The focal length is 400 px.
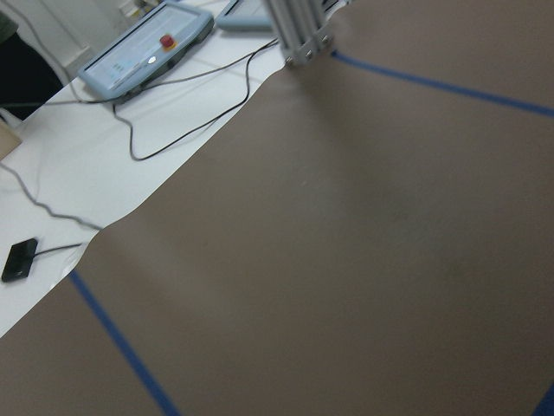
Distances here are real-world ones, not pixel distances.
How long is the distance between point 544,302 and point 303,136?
263 mm

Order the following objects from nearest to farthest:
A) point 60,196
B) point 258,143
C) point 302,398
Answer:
point 302,398 → point 258,143 → point 60,196

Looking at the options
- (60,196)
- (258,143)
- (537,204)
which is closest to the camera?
(537,204)

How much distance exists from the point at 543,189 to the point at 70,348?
429 millimetres

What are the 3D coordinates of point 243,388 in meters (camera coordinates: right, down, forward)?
(-0.025, 0.133, 0.299)

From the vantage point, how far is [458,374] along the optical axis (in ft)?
0.84

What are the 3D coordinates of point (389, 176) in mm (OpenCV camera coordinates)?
(101, -30, 363)

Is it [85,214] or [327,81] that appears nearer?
[327,81]

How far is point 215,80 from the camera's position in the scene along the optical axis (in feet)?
2.47

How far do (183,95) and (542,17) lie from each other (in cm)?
56.8

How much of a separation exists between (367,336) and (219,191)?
0.22 meters

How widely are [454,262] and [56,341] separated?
14.42 inches

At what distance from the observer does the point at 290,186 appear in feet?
1.30

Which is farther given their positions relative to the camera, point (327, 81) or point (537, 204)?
point (327, 81)

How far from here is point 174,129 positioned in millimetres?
705

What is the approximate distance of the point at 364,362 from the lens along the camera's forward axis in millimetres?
281

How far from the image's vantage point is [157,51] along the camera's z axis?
85.6 cm

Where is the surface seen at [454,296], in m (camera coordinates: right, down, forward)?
(0.126, 0.062, 0.285)

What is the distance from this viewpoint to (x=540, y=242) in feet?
0.94

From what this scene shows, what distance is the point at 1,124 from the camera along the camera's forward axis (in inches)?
33.41

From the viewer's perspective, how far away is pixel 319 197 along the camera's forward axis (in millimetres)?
376

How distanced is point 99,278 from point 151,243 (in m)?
0.07

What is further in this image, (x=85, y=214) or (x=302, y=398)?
(x=85, y=214)
